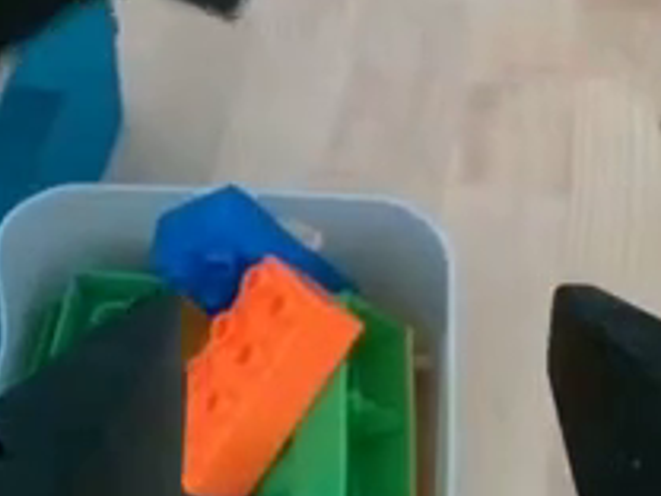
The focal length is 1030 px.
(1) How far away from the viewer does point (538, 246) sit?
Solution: The depth is 39.0 centimetres.
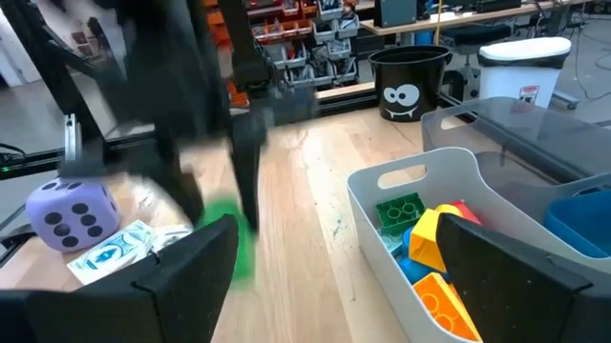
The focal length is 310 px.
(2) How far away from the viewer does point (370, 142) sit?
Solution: The depth is 54.3 centimetres.
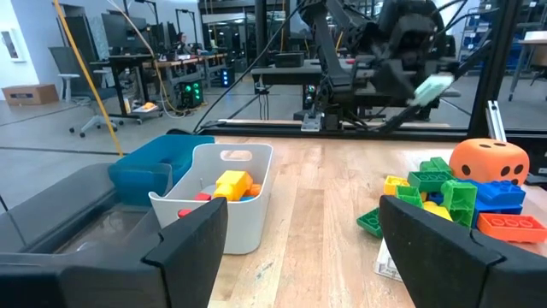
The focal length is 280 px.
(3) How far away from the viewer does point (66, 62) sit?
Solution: The depth is 330.7 centimetres.
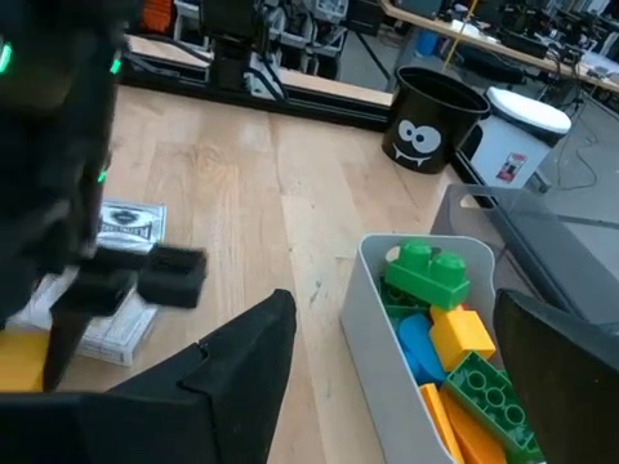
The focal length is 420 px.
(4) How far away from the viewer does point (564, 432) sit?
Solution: The depth is 7.1 centimetres.
